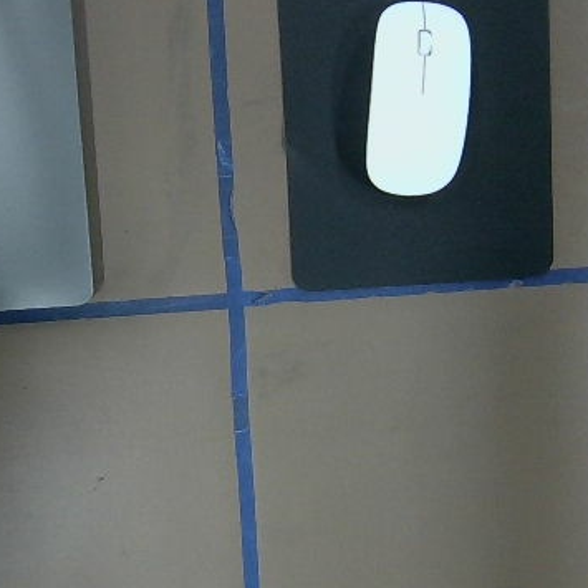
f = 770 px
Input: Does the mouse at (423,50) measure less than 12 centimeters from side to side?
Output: yes
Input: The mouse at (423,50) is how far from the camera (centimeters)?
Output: about 44.3 centimeters
